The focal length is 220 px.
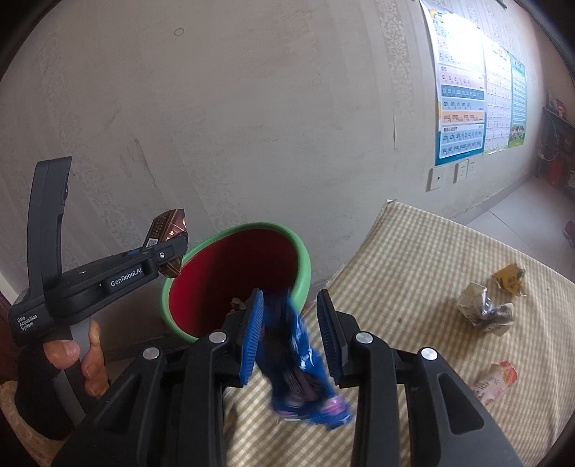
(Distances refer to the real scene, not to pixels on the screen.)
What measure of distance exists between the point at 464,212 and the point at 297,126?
936 mm

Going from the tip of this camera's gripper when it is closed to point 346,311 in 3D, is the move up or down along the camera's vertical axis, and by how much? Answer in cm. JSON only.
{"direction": "down", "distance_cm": 5.3}

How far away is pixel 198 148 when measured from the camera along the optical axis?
39.3cm

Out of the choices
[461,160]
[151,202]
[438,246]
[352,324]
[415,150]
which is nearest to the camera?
[352,324]

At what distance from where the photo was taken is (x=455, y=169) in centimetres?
63.7

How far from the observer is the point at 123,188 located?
38.0 cm

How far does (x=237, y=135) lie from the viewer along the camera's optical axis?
40.2 centimetres

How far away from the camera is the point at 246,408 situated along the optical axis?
18.8cm

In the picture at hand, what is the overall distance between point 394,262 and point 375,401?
0.295m

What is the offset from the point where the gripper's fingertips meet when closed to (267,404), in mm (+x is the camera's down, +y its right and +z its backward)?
(145, -24, -69)

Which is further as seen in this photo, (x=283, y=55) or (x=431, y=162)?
(x=431, y=162)

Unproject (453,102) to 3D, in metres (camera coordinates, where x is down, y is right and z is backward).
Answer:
(-0.460, 0.548, -0.460)

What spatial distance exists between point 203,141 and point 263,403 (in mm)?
450

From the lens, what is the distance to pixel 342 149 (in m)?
0.485

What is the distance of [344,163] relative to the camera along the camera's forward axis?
1.674 feet

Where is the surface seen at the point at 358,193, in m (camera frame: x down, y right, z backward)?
(-0.133, 0.193, -0.578)

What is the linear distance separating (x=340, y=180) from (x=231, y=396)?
0.512 m

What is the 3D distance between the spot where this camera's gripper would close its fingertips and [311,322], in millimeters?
155

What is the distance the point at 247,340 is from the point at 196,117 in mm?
424

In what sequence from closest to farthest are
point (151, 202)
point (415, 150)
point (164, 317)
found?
1. point (164, 317)
2. point (151, 202)
3. point (415, 150)

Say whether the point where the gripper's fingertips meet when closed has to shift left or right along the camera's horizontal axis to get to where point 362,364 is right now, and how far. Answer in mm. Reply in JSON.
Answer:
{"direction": "right", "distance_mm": 25}

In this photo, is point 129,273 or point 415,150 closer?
point 129,273

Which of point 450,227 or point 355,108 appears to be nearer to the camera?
point 450,227

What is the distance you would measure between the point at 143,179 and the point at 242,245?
26.6 cm

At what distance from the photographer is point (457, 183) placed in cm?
68.5

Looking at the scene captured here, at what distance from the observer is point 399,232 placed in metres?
0.344

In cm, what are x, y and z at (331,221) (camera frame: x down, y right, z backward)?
(-5.9, 12.3, -60.9)
